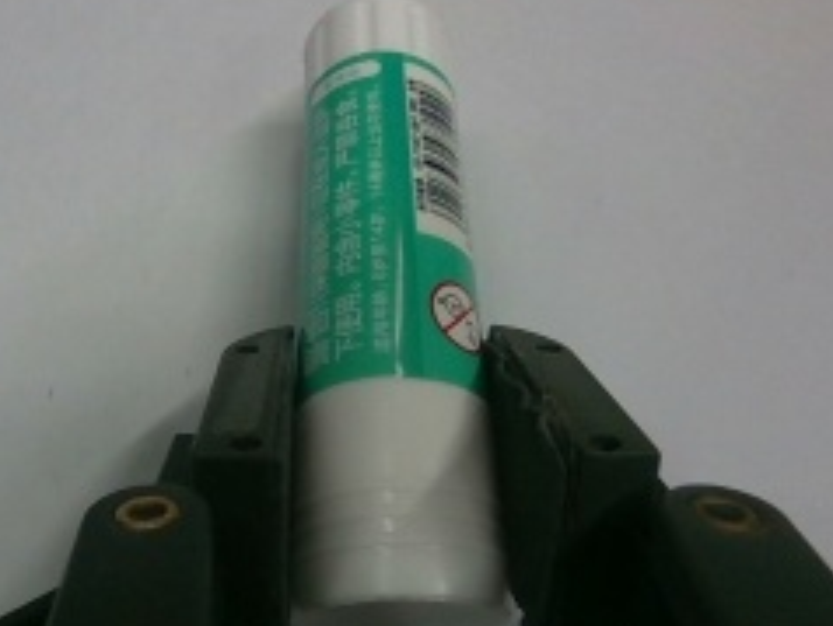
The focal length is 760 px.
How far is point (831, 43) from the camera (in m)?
0.168
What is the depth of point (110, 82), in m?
0.148
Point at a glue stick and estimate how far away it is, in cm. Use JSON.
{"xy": [397, 561], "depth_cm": 7.1}
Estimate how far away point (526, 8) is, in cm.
16.6
